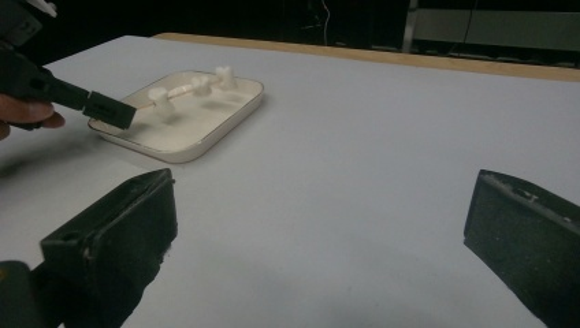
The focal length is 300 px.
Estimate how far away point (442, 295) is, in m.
0.159
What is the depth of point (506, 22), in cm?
132.3
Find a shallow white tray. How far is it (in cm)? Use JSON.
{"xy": [174, 138], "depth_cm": 30.0}
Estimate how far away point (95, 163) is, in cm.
28.1
